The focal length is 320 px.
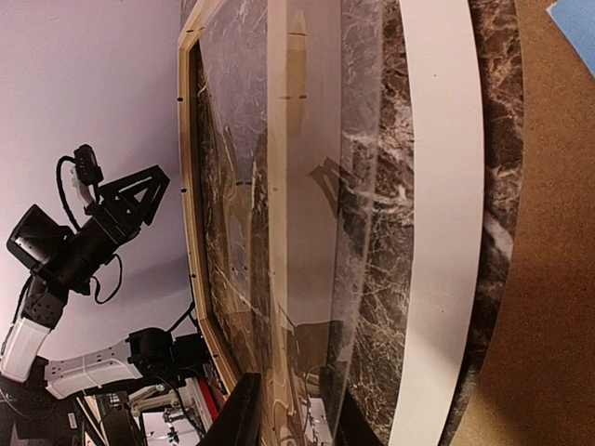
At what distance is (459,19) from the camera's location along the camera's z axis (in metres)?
0.07

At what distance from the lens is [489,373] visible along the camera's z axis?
7.2 centimetres

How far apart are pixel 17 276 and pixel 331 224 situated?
2.471ft

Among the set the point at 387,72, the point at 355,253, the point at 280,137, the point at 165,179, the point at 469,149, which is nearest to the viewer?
the point at 469,149

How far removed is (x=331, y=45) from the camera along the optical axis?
0.400ft

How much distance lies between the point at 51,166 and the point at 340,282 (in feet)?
2.12

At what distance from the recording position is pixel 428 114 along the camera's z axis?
0.08 meters

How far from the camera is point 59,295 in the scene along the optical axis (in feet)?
1.12

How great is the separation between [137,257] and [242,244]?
474 mm

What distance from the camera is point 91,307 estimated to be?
2.047 ft

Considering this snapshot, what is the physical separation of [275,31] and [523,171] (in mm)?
157

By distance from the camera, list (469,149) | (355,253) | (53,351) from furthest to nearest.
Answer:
1. (53,351)
2. (355,253)
3. (469,149)

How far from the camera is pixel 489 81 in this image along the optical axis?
0.211 feet

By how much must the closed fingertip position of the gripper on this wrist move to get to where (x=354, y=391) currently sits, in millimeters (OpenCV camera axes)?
(32, 32, 49)

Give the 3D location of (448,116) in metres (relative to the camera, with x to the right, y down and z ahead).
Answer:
(0.044, -0.030, 0.078)

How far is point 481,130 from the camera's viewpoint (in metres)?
0.07

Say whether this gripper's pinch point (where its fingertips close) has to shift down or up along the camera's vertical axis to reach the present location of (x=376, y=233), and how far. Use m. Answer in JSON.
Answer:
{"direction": "up", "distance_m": 0.048}

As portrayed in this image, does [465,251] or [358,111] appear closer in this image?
[465,251]

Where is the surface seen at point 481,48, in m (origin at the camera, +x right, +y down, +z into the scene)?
(0.050, -0.045, 0.064)

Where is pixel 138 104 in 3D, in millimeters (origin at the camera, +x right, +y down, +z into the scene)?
(-304, -240, 562)

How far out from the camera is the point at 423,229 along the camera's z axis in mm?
94

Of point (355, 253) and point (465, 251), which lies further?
point (355, 253)

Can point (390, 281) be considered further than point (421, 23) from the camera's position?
Yes

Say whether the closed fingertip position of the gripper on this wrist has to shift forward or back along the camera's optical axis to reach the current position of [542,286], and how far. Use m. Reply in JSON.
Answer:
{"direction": "back", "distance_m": 0.035}

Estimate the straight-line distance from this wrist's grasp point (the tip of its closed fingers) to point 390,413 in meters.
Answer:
0.06

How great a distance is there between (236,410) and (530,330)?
0.252 ft

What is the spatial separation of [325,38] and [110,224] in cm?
31.9
